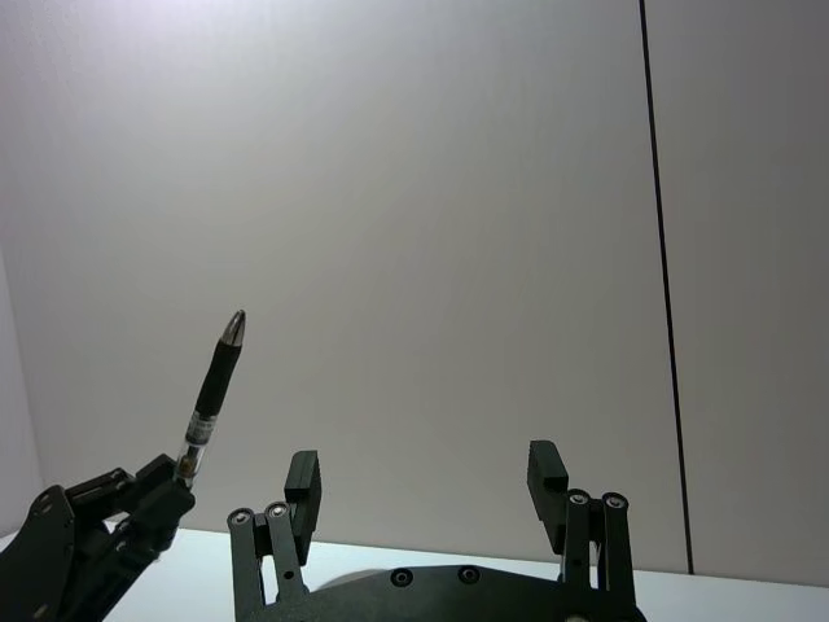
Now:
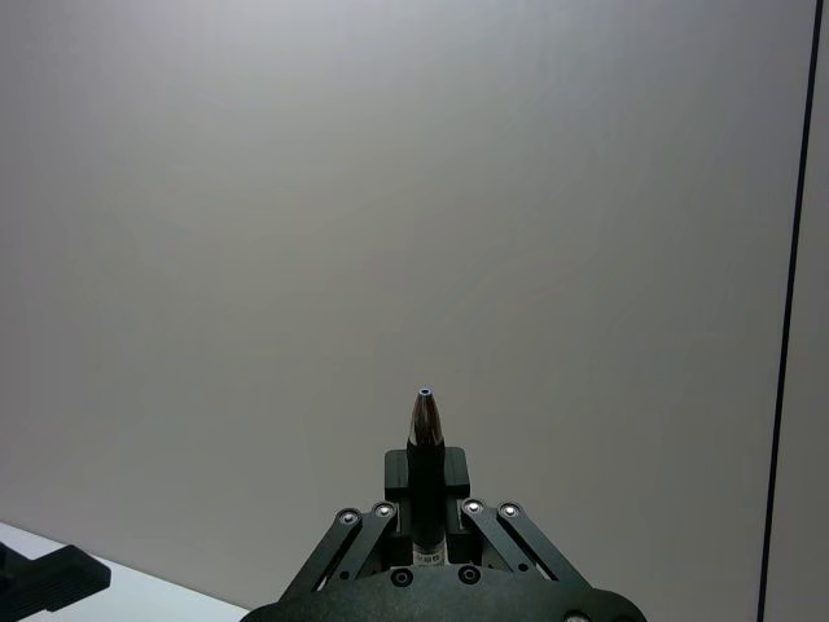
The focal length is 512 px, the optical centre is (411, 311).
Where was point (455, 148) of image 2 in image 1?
[377, 137]
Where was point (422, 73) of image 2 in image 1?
[339, 81]
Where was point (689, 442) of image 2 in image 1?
[598, 330]
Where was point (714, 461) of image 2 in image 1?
[618, 341]
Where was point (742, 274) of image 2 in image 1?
[610, 192]
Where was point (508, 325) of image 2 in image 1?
[447, 270]
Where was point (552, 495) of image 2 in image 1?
[507, 395]
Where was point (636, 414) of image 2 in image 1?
[556, 317]
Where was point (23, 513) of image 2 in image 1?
hidden
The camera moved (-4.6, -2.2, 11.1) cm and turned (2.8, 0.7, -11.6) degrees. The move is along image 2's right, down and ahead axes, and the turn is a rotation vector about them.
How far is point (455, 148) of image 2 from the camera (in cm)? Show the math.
In image 1: (377, 137)
Lens distortion: small
With the camera's turn undone = (377, 137) rotated by (-2.8, -0.7, 11.6) degrees = (404, 160)
Parallax in x = 404 - 455 = -51 px
Pixels from centre = 404 - 411 = -7 px
Depth = (focal length * move right - pixels from centre * move ahead) / parallax = (512 * (-4.6) - (-7) * 11.1) / (-51) = (-2355.2 - (-77.7)) / (-51) = -2277.5 / (-51) = 44.7 cm
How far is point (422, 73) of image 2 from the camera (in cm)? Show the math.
In image 1: (339, 81)
Lens distortion: small
With the camera's turn undone = (339, 81) rotated by (-2.8, -0.7, 11.6) degrees = (379, 100)
Parallax in x = 379 - 422 = -43 px
Pixels from centre = 379 - 411 = -32 px
Depth = (focal length * move right - pixels from centre * move ahead) / parallax = (512 * (-4.6) - (-32) * 11.1) / (-43) = (-2355.2 - (-355.2)) / (-43) = -2000 / (-43) = 46.5 cm
